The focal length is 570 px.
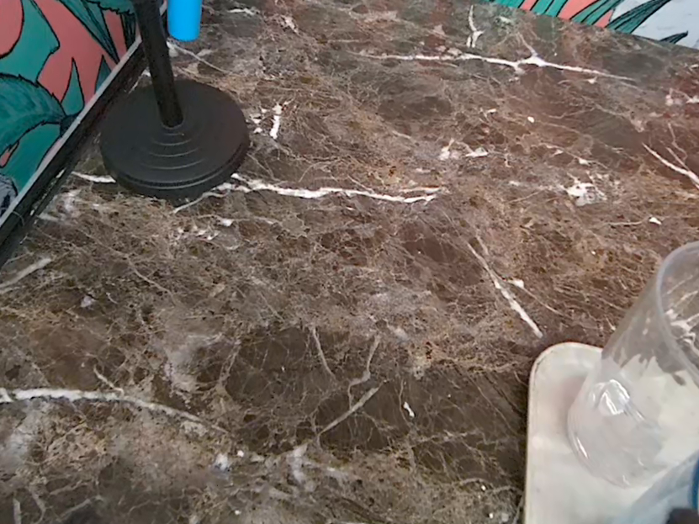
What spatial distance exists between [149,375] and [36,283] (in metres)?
0.104

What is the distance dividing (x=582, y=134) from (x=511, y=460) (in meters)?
0.295

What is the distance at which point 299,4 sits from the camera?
58.1 cm

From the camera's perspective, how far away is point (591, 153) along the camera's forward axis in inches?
19.48

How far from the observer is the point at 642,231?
0.452 meters

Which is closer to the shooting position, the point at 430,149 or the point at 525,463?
the point at 525,463

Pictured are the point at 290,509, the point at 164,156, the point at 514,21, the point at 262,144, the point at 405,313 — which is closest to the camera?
the point at 290,509

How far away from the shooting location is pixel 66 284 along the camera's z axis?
395mm

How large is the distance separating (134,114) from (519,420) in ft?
1.173

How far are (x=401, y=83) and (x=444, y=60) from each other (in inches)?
2.30

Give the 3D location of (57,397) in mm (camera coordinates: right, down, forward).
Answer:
(-173, 74, 356)

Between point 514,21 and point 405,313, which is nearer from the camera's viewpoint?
point 405,313

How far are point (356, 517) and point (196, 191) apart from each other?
0.246 m

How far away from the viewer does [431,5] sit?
598mm

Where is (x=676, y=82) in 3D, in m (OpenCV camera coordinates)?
(0.339, -0.175, 0.559)

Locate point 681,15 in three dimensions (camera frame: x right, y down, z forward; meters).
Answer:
(0.363, -0.252, 0.584)

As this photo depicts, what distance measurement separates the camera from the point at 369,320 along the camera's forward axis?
39.5 centimetres

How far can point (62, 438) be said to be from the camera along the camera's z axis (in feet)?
1.127

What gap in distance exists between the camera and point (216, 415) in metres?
0.355

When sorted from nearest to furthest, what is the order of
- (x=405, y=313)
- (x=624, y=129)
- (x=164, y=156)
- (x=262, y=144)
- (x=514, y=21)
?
(x=405, y=313), (x=164, y=156), (x=262, y=144), (x=624, y=129), (x=514, y=21)

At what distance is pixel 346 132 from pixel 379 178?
55mm

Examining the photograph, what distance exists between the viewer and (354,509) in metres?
0.331

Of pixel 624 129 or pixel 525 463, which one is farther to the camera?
pixel 624 129
